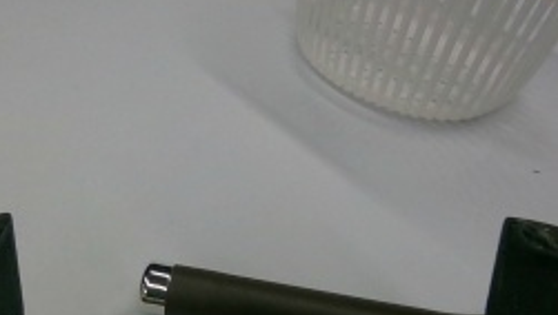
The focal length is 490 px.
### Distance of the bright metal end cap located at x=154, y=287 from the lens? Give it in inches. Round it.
In camera coordinates, the bright metal end cap located at x=154, y=287 has a depth of 6 in.

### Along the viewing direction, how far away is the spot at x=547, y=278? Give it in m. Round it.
The camera is separated from the spot at x=547, y=278 by 0.08 m.

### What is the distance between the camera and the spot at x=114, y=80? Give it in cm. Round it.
The spot at x=114, y=80 sits 26 cm from the camera.

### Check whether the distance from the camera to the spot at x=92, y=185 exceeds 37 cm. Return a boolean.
false

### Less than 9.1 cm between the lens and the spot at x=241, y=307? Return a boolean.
false

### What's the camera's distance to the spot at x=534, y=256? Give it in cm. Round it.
Relative to the camera, the spot at x=534, y=256 sits at a depth of 8 cm.

